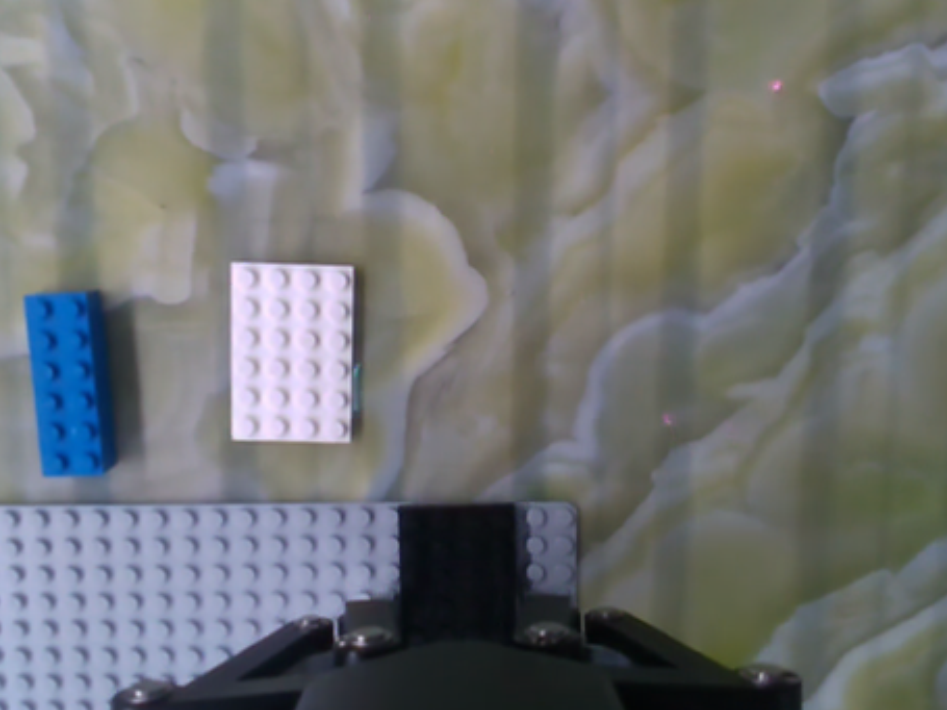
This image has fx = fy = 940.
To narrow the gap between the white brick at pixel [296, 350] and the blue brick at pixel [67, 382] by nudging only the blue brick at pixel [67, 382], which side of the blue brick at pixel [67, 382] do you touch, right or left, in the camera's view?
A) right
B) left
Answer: B
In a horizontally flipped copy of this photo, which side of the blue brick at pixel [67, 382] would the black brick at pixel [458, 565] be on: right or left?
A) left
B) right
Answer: A
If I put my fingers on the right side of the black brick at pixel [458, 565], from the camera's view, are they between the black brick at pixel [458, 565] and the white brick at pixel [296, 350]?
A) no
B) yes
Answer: A
